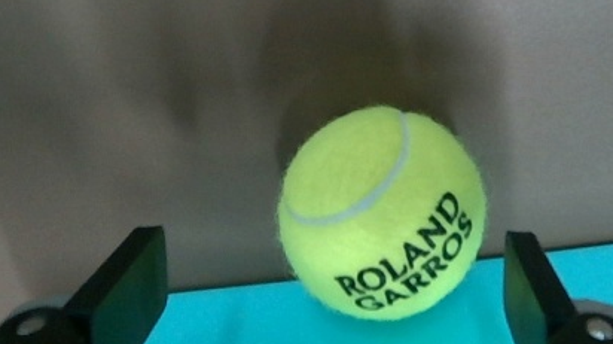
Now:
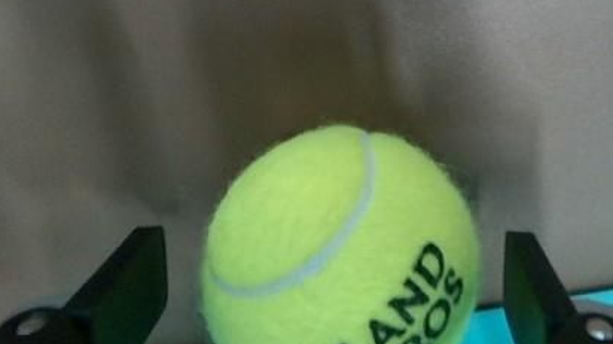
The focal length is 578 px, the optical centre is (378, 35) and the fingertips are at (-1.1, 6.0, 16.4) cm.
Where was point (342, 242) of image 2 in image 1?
[385, 188]
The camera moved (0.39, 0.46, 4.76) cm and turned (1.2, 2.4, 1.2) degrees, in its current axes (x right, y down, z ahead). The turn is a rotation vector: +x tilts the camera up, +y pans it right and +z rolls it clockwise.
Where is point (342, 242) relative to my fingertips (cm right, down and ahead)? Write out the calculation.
Match in image 1: (385, 188)
Lens distortion: small
Corrected for the turn = (385, 188) rotated by (-1.2, -2.4, -1.2) degrees = (364, 201)
Shift in y = 201 - 242 = -41 px
Pixels from centre = 201 - 35 = 166 px
Depth = (focal length × move down - pixels from centre × move ahead) / shift = (578 × 0.46 - 166 × 4.76) / (-41) = (265.88 - 790.16) / (-41) = -524.28 / (-41) = 12.8 cm
Right of the camera = (x - centre x) × depth / focal length = (342 - 378) × 12.8 / 578 = -0.8 cm
Down from the camera = (y - centre y) × depth / focal length = (242 - 35) × 12.8 / 578 = 4.6 cm
Offset = (right, down, depth) - fingertips = (-0.8, 4.6, 12.8) - (-1.1, 6.0, 16.4) = (0.3, -1.4, -3.6) cm
Would closing now pinch that exact spot? maybe
